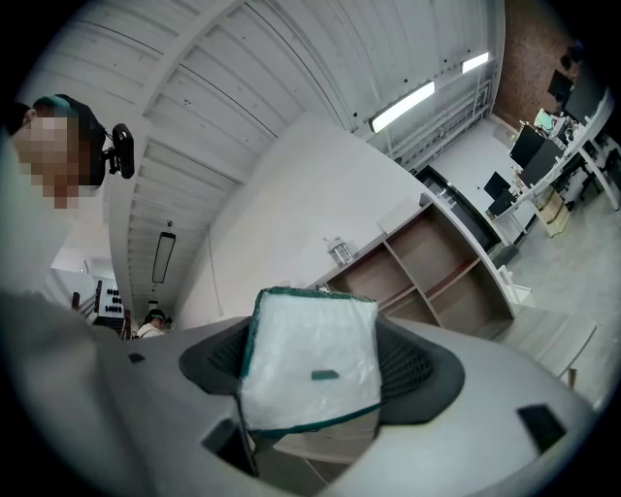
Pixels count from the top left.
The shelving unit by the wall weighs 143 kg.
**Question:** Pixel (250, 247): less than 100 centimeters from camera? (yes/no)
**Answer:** No

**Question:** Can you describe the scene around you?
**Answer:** I'm in a large indoor room with a white ribbed ceiling, white walls and a grey floor, seen through a wide fisheye lens. A white item with dark green edges is right in front of my gripper, with an open shelving unit behind it. Desks with monitors stand off to the right, and people are visible on the left.

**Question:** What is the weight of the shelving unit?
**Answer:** 143 kg

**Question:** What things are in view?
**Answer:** I can see a white item with green edges, dark gripper parts, an open shelving unit, desks with monitors, ceiling lights and people.

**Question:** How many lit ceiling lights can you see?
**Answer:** There are two lit ceiling lights.

